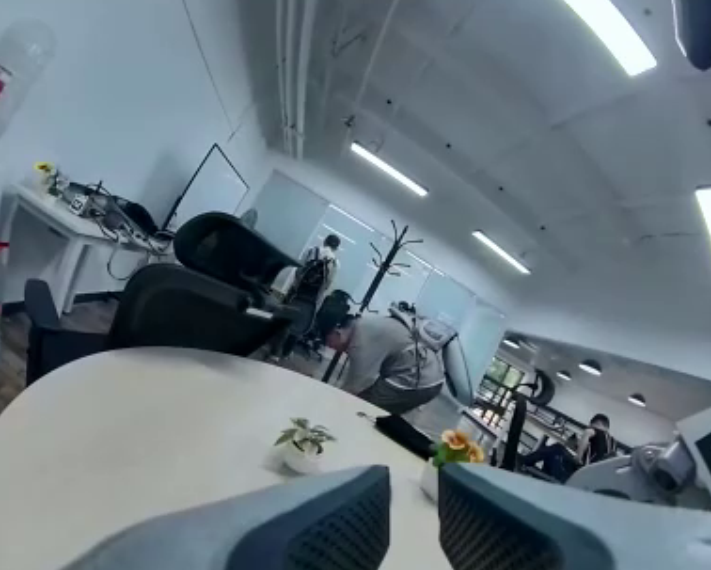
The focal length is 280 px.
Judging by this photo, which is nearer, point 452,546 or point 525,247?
point 452,546

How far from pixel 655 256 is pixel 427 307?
3.827 meters

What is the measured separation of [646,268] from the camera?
3.046 metres

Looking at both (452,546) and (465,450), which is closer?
(452,546)

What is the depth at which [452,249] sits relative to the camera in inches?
200.47

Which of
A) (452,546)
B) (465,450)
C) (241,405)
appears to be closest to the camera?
(452,546)

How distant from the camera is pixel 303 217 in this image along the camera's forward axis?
15.631 feet

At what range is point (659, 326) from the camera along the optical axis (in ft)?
8.277

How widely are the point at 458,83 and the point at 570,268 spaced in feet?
13.152

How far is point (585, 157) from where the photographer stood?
2.507 meters

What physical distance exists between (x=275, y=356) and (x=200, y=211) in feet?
6.052

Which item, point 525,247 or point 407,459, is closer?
point 407,459

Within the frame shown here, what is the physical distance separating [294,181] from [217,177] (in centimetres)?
203.2

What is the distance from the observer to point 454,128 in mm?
3558

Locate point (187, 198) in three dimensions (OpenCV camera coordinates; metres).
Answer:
(-1.555, -0.812, 2.514)

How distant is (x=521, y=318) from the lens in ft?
16.502

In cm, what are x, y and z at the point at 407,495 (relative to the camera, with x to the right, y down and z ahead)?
(8.2, 38.9, 43.2)

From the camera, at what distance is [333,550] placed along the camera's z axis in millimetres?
65

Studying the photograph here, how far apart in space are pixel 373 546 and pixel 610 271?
5591 mm

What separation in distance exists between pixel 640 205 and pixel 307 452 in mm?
4238

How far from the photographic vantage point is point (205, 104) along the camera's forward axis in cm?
241.4

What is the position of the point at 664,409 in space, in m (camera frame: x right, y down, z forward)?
(4.753, 1.818, 2.532)

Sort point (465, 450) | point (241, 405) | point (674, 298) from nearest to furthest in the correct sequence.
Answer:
point (465, 450), point (241, 405), point (674, 298)
